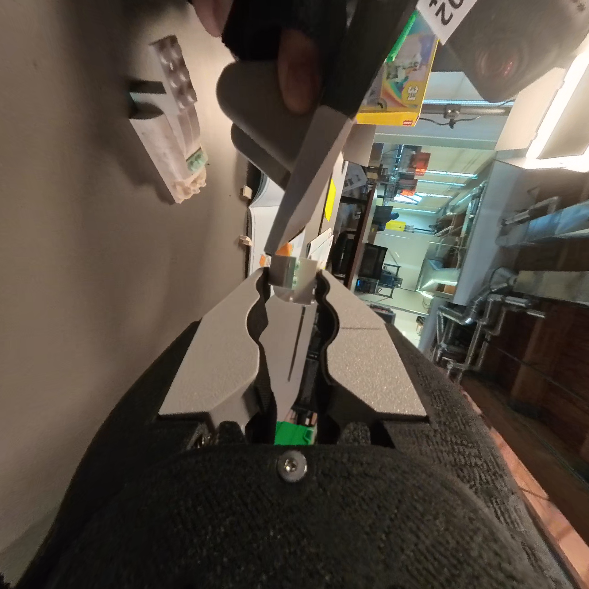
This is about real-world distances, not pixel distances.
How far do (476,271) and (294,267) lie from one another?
5495 millimetres

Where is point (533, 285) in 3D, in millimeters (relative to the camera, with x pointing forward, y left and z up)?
(3169, -3067, 120)

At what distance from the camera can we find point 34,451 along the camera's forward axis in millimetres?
118

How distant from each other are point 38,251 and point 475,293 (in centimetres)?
557.4

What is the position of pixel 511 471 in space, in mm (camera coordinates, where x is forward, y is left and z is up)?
(3129, -2752, -2236)

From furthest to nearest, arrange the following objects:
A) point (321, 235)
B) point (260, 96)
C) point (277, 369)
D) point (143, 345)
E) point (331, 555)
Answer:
point (321, 235) → point (277, 369) → point (143, 345) → point (260, 96) → point (331, 555)

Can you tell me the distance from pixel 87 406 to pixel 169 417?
0.116m

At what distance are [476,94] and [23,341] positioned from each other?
223.93 inches

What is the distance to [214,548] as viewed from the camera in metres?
0.040

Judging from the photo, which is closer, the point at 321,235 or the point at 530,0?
the point at 530,0

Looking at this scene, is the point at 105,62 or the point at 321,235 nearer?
the point at 105,62

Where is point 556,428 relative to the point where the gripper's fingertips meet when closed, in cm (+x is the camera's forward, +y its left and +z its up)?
(290.0, -324.3, -167.2)

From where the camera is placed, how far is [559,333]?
326.0 cm

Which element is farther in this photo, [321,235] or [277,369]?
[321,235]

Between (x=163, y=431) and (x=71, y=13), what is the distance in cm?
15.5

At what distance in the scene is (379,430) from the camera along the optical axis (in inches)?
2.47

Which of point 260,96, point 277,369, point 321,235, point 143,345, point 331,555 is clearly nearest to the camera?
point 331,555

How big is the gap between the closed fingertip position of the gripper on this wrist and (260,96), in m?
0.087

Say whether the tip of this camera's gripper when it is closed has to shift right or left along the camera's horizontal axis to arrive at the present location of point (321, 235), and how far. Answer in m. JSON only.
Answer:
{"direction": "right", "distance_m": 0.059}

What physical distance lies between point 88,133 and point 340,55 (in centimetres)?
11.0

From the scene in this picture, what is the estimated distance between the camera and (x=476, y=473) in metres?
0.052

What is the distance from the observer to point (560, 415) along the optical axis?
3051mm

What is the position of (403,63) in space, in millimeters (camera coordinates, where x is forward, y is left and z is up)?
(395, -174, 368)

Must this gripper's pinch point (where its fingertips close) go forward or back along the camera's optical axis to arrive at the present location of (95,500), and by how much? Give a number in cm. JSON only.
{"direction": "back", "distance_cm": 10.5}

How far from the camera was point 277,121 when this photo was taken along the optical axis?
0.345 feet

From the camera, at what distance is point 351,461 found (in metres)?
0.051

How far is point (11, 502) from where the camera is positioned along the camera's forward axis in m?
0.113
